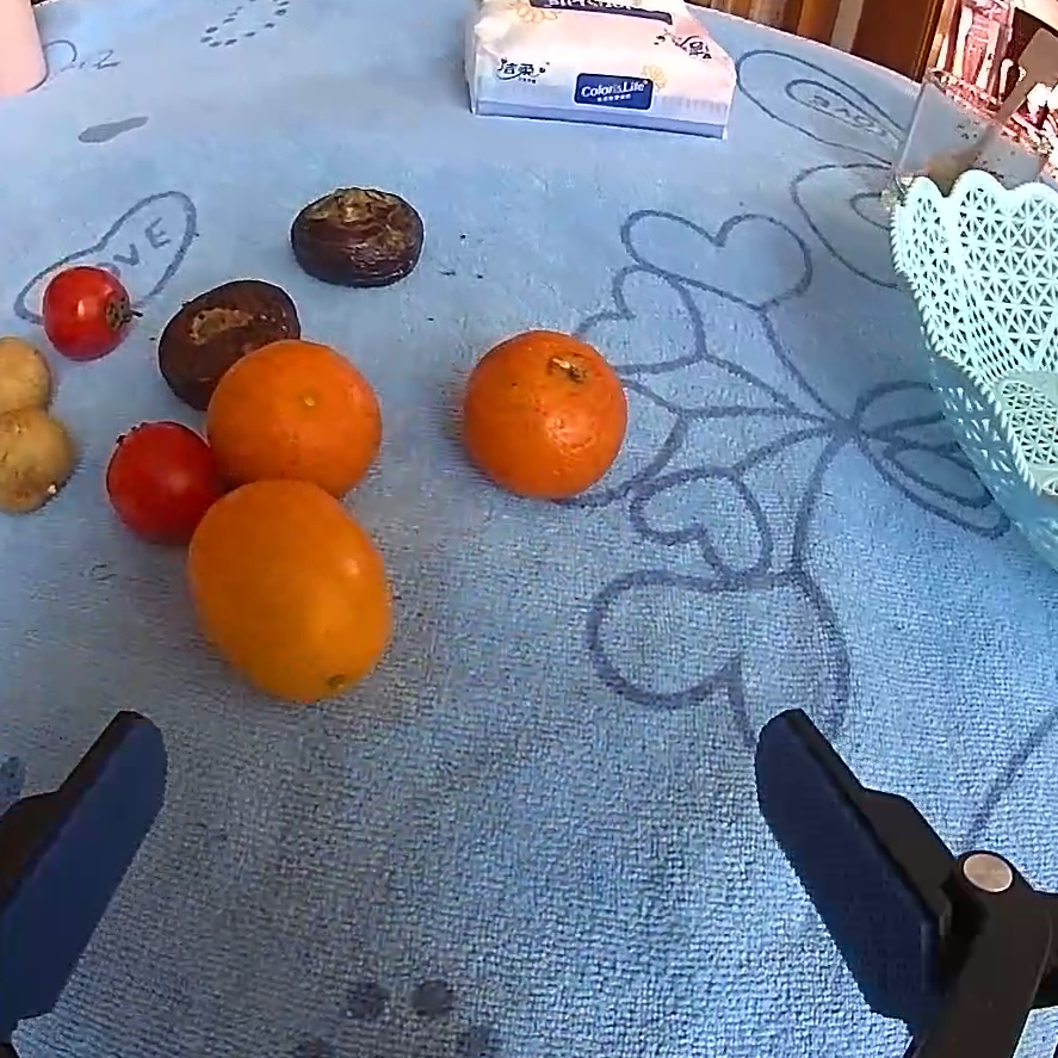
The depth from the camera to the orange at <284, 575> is 5 in.
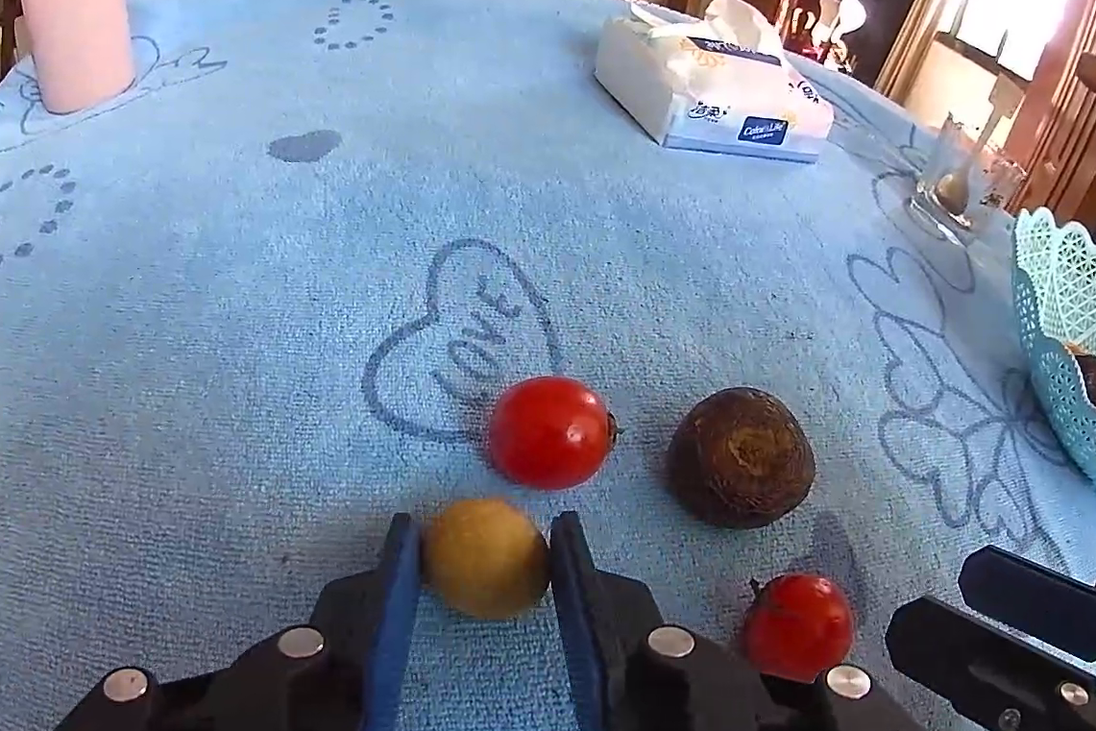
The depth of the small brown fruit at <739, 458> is 6 in.
